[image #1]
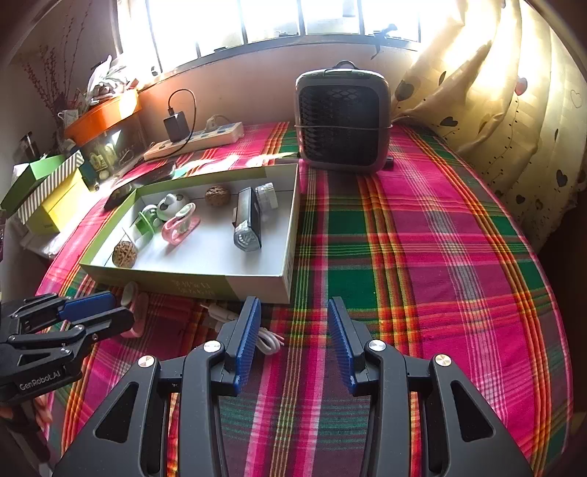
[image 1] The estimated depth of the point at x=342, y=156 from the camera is 0.25 m.
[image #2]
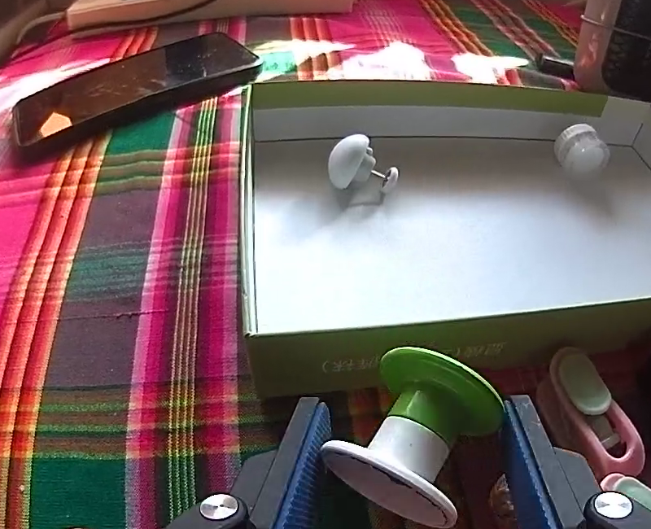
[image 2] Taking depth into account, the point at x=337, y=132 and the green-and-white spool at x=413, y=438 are 0.18 m apart.
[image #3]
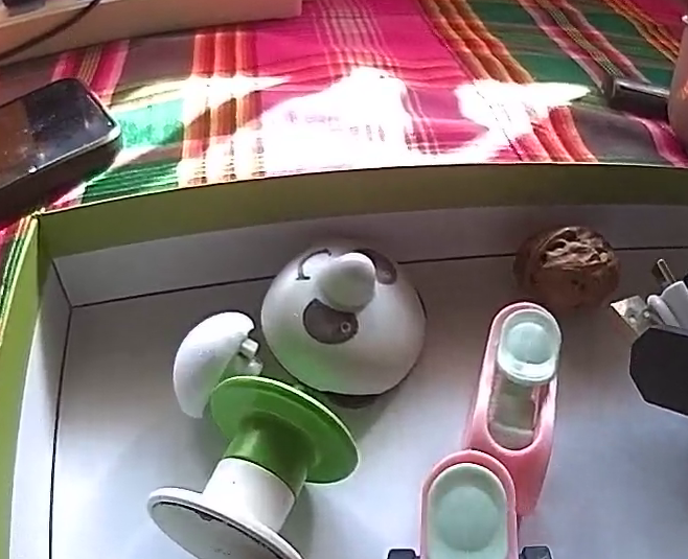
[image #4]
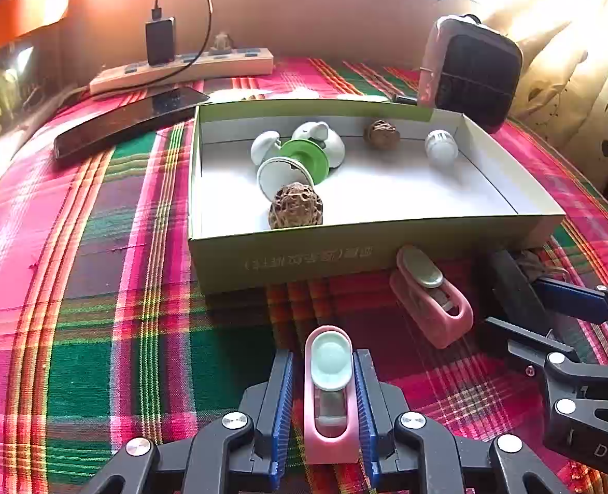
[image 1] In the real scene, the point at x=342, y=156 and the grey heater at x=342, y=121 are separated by 0.04 m, point to point.
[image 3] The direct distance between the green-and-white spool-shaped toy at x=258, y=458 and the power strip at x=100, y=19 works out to 0.28 m.
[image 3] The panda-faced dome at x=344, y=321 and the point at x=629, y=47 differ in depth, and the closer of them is the panda-faced dome at x=344, y=321.
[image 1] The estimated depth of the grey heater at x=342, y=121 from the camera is 0.22 m.
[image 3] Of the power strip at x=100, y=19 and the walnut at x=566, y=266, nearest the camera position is the walnut.
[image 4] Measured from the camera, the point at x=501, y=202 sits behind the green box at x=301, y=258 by 0.09 m.
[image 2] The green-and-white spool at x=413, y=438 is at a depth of 0.10 m.
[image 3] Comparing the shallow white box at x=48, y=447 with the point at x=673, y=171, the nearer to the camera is the shallow white box at x=48, y=447.
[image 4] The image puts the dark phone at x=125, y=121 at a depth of 0.25 m.
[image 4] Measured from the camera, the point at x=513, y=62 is 0.25 m away.
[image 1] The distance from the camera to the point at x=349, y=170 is 0.27 m.
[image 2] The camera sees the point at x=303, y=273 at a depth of 0.19 m.
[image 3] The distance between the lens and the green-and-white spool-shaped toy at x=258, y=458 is 0.12 m.
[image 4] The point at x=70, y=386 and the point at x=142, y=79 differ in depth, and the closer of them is the point at x=70, y=386.
